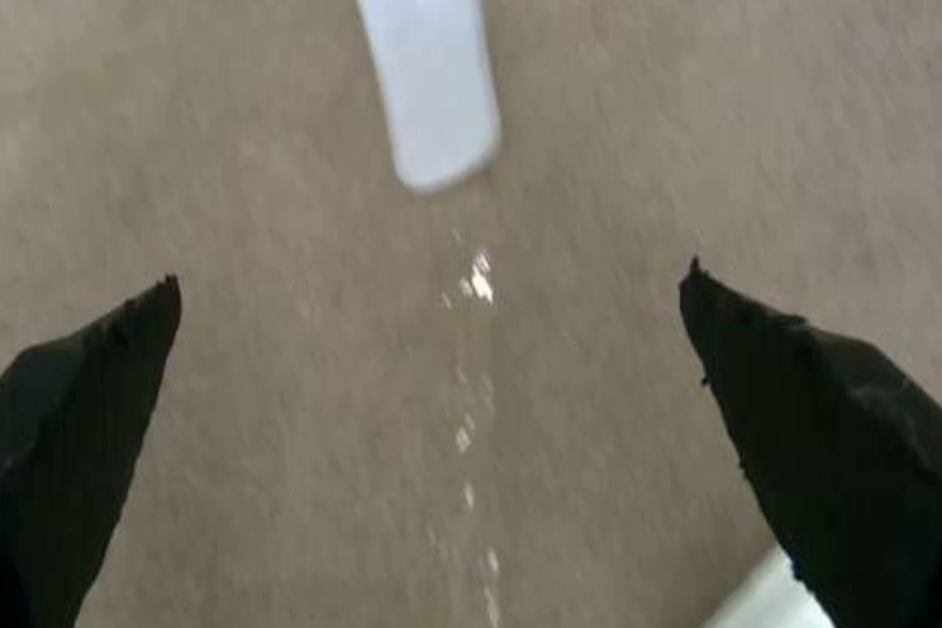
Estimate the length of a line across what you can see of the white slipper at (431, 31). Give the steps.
Physical span ~ 10.2 cm
Edge pixels: (368, 40), (482, 24)
Apparent span = sqrt((482 - 368)**2 + (40 - 24)**2) = 115 px
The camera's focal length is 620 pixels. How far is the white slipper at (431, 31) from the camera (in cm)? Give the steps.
Depth = focal length * physical span / apparent span = 620 * 10.2 / 115 = 55.0 cm
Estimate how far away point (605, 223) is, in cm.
42.2
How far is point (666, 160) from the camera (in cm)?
42.2
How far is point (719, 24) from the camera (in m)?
0.443
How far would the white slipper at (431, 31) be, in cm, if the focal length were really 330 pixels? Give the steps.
Depth = focal length * physical span / apparent span = 330 * 10.2 / 115 = 29.3 cm
